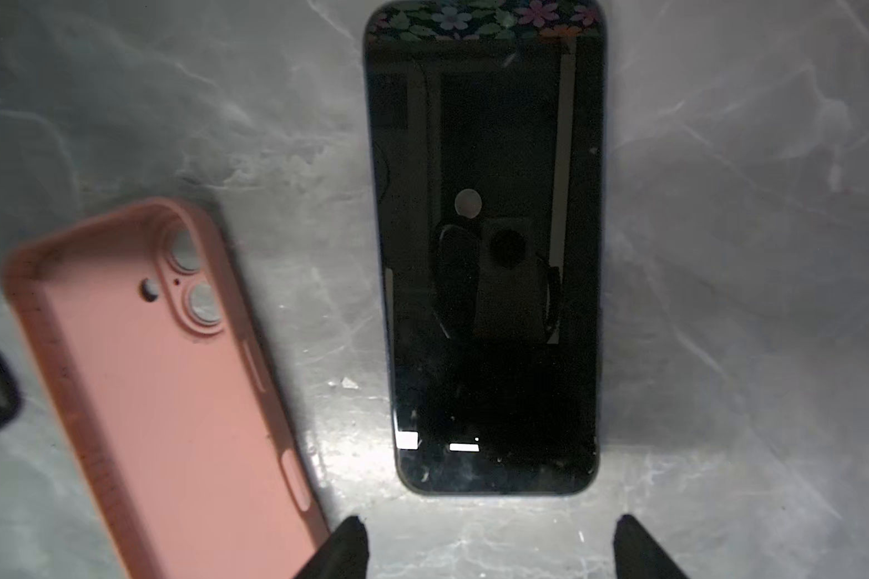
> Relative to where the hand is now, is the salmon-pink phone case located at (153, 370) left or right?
Left
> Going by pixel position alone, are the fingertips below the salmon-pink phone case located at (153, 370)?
Yes
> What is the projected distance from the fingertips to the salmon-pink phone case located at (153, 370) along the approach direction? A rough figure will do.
Approx. 6cm
